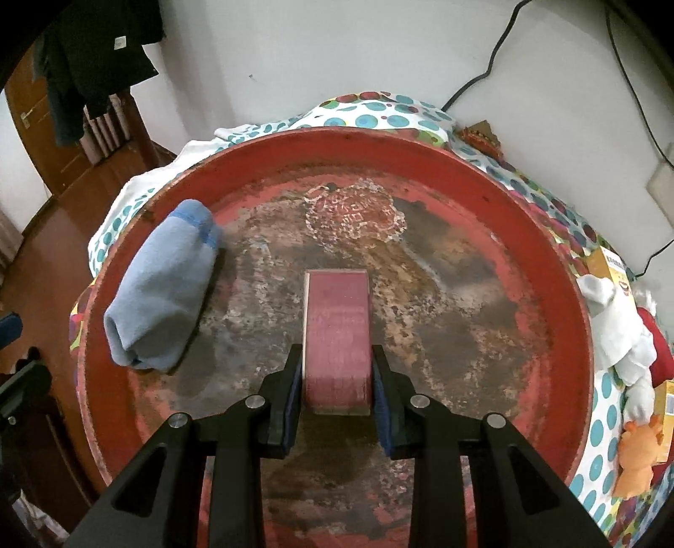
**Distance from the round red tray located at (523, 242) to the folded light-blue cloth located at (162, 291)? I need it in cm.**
24.9 cm

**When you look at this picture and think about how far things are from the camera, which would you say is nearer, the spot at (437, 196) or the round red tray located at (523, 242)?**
the round red tray located at (523, 242)

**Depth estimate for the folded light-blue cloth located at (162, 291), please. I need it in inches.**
4.4 in

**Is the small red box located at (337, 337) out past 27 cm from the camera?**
nope

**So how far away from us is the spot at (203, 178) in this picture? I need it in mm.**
170 mm

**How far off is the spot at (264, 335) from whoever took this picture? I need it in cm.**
14.4 cm

